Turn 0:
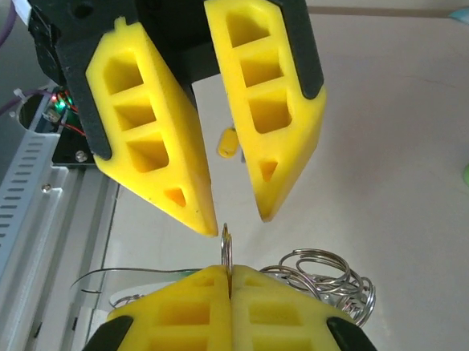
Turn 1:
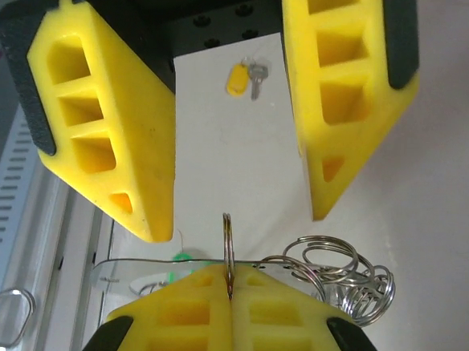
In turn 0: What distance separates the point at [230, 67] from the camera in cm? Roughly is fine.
8 centimeters.
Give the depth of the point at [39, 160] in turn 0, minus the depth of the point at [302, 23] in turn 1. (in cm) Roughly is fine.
30 centimeters.
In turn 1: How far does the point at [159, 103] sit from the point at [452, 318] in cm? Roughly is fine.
31 centimeters.
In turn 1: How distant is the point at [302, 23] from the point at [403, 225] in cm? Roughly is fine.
29 centimeters.
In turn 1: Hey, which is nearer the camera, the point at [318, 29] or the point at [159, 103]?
The point at [318, 29].
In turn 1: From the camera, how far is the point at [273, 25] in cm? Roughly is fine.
12 centimeters.
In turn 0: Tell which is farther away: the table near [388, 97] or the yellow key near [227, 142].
The table.
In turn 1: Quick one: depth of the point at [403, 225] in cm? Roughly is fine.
31 centimeters.
